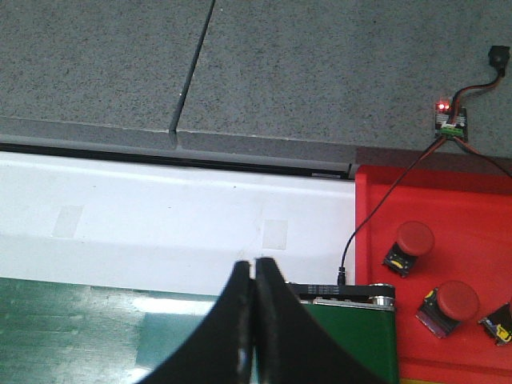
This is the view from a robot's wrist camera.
From where the camera stands, is the red button located at x=458, y=299 or the red tray closer?
The red button is closer to the camera.
I'd like to know the width of the red button located at x=458, y=299. Roughly is fine.
My estimate is 36 mm.
